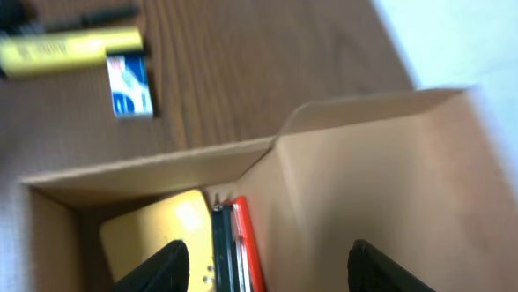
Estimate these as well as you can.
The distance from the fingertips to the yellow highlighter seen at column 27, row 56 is 257 mm.
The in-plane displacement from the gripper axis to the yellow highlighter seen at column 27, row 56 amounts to 190 mm left and 51 mm up.
